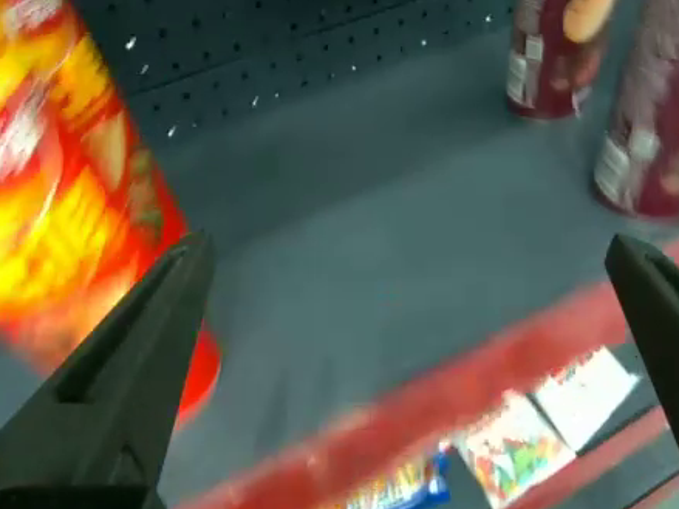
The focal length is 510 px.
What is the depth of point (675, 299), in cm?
10.0
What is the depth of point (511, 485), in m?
0.601
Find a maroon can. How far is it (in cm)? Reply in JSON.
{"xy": [560, 10], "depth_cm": 32.1}
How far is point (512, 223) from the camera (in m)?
0.323
